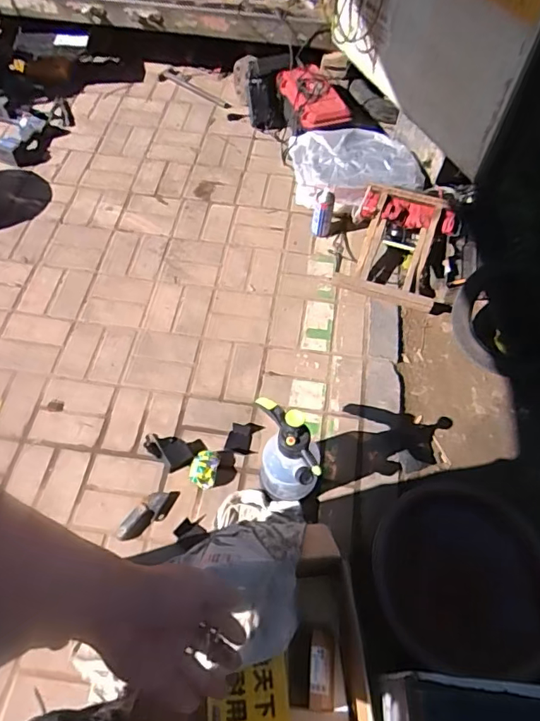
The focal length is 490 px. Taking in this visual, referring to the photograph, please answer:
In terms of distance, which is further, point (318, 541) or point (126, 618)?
point (318, 541)

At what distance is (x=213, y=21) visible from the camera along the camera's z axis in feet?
6.790

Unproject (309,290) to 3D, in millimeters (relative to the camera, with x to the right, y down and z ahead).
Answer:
(129, -227, 1611)

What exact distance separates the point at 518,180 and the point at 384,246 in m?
0.454

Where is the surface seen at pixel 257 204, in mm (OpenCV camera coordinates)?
(-47, -586, 1851)

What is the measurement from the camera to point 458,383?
1464mm

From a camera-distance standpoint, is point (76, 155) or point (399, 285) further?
point (76, 155)

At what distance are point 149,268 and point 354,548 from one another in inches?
42.50

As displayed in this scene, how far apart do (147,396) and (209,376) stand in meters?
0.182

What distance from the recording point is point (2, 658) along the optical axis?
39.64 inches

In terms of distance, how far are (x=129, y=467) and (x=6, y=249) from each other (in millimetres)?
902

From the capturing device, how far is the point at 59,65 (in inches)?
85.59

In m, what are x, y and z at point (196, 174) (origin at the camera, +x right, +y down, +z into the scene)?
(-0.289, -0.729, 1.932)

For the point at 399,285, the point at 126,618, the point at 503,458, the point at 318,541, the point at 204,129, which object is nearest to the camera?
the point at 126,618

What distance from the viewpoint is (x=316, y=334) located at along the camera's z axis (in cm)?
152.5

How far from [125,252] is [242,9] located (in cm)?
123.0

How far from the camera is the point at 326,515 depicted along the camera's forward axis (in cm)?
121.6

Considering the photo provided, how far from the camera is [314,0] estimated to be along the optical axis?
216.2cm

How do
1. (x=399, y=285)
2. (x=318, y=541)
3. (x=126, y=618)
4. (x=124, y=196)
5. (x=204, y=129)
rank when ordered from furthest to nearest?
(x=204, y=129) → (x=124, y=196) → (x=399, y=285) → (x=318, y=541) → (x=126, y=618)

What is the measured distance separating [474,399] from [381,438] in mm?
324

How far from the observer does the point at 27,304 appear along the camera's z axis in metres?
1.560

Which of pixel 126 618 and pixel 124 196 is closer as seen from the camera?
pixel 126 618

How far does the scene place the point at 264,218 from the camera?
1.808 metres
